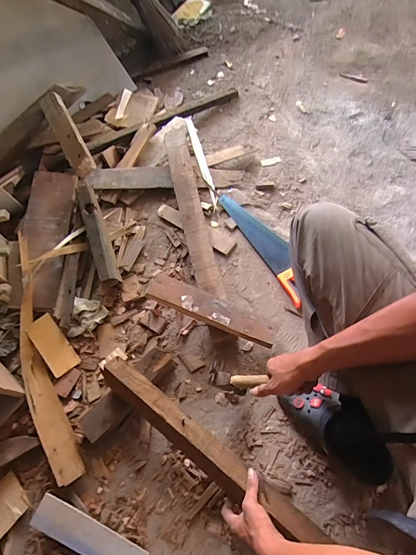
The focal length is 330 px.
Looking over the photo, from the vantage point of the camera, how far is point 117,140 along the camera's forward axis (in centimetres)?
106.6

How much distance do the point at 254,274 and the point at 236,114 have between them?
2.266 ft

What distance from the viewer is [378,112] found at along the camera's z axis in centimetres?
117.3

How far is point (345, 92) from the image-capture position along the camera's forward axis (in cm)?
124.7

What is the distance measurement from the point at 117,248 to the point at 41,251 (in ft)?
0.675

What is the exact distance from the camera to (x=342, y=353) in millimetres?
458

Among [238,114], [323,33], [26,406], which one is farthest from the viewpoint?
[323,33]

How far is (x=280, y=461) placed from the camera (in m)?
0.661

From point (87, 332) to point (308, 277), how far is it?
57.5 cm

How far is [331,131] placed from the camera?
1.161 m

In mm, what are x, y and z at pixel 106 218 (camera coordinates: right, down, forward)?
(-307, -174, 989)

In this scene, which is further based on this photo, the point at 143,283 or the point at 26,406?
the point at 143,283

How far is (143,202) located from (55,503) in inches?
31.57

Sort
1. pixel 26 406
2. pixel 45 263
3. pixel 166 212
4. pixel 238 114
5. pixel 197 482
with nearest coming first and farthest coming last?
pixel 197 482
pixel 26 406
pixel 45 263
pixel 166 212
pixel 238 114

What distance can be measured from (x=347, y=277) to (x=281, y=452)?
409 mm

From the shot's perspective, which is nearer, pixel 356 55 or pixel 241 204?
pixel 241 204

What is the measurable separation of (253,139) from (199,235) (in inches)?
19.34

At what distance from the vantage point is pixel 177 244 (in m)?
0.942

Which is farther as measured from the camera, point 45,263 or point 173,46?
point 173,46

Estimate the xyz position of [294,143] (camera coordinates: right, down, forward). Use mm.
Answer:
(287, -445, 1126)

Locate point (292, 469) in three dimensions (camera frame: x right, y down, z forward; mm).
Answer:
(173, 396, 651)

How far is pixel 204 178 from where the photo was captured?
1.023m

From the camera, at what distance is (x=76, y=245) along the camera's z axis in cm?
89.1
